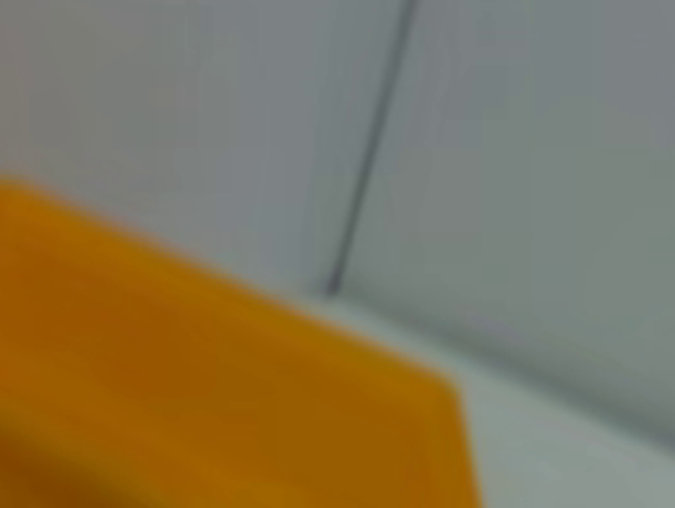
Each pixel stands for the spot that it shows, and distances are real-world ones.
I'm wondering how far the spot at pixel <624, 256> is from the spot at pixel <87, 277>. Measured point to point, the spot at pixel <87, 277> and the spot at pixel <624, 256> are 35.2 cm apart.
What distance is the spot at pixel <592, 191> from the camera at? From the lens, the spot at pixel <592, 191> is about 79.8 cm away.
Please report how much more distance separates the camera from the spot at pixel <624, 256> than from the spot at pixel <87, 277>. The extra depth of the spot at pixel <624, 256> over the spot at pixel <87, 277> is 27.0 cm.
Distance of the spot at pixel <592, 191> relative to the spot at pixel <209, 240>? The straight-line distance between the spot at pixel <209, 240> and the spot at pixel <592, 191> is 19.3 cm.
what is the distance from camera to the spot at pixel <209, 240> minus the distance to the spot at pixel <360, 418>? The spot at pixel <209, 240> is farther from the camera than the spot at pixel <360, 418> by 28.1 cm.
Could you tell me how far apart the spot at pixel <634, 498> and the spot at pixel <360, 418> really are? The spot at pixel <634, 498> and the spot at pixel <360, 418> sit about 25.5 cm from each other.
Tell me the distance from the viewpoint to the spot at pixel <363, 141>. From the look of it, the spot at pixel <363, 141> is 86.9 cm from the camera.
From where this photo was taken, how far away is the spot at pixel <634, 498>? The spot at pixel <634, 498> is at a depth of 70.3 cm.
